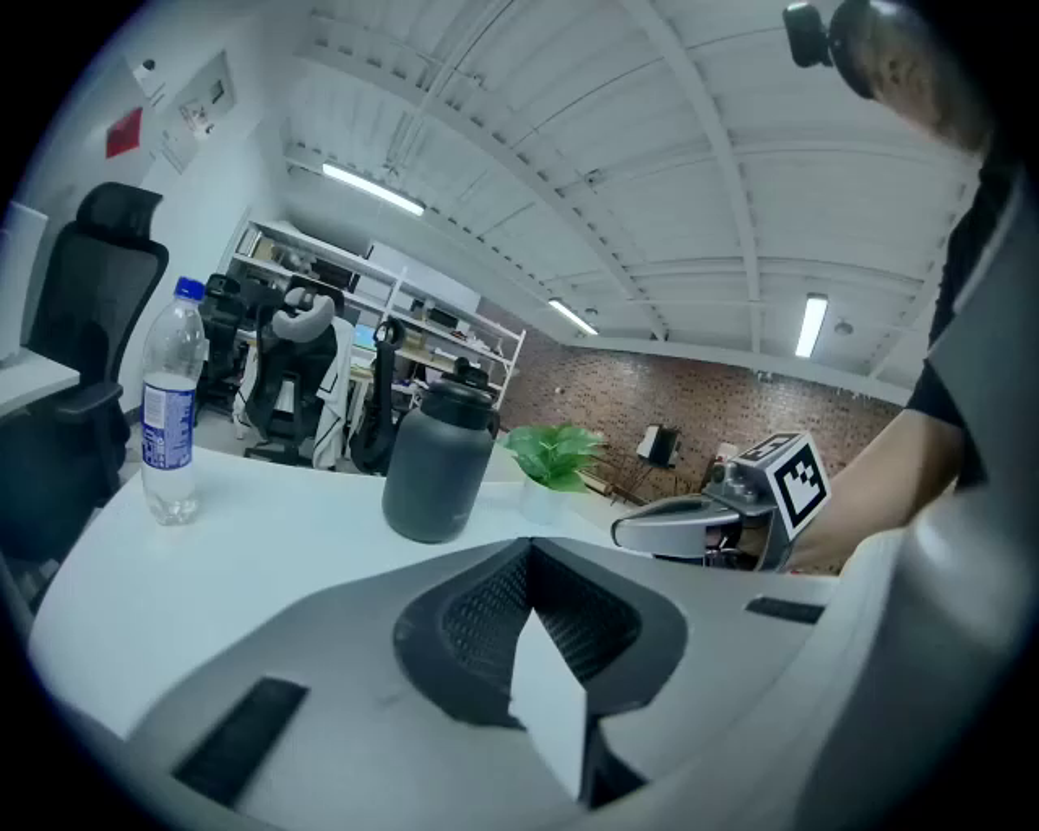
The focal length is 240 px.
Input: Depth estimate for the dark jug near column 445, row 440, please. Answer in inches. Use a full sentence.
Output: Seen from the camera, the dark jug near column 445, row 440 lies at a depth of 11.5 in.
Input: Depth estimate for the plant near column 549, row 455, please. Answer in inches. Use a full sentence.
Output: Seen from the camera, the plant near column 549, row 455 lies at a depth of 19.1 in.
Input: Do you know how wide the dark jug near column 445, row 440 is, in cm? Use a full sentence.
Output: The breadth of the dark jug near column 445, row 440 is about 12.4 cm.
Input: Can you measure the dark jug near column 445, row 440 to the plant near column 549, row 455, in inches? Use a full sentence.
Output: The 3D distance between the dark jug near column 445, row 440 and the plant near column 549, row 455 comes to 9.8 in.
